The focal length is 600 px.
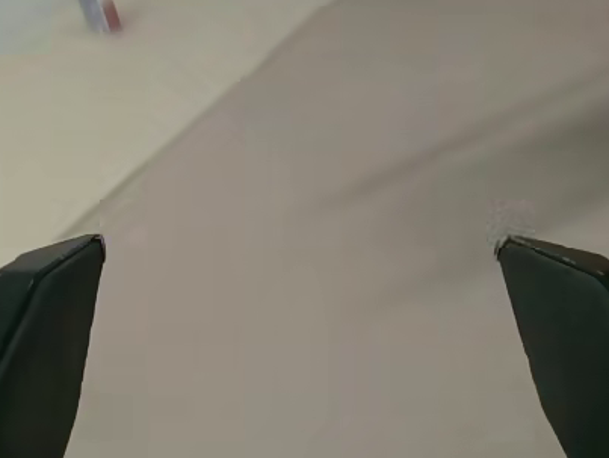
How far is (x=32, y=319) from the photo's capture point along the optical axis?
0.068m

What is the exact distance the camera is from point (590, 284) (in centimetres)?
8.3

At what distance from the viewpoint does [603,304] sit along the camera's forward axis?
80mm

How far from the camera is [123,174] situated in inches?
17.82

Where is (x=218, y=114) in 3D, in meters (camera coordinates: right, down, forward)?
(-0.074, -0.098, 0.504)

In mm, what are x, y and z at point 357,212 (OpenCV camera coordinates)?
(30, -10, 363)

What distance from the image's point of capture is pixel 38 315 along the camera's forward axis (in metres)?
0.070

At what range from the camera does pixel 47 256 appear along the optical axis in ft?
0.273

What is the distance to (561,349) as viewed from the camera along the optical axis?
0.295 feet

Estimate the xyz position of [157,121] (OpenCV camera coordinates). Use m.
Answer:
(-0.128, -0.094, 0.510)

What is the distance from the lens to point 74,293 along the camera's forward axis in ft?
0.275

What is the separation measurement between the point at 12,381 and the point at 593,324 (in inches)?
2.85

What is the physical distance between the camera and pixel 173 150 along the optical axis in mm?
469
